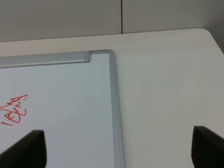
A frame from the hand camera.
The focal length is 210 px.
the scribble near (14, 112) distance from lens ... 0.483 metres
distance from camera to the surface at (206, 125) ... 0.423 metres
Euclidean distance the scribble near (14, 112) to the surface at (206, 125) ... 0.413 metres
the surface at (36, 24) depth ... 0.655 metres
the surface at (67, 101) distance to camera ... 0.495 metres
